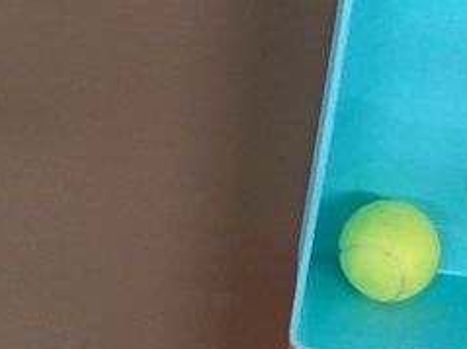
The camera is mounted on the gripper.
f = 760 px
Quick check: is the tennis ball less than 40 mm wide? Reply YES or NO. NO.
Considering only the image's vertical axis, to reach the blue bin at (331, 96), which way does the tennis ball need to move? Up.
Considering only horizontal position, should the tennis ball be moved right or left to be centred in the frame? Left.
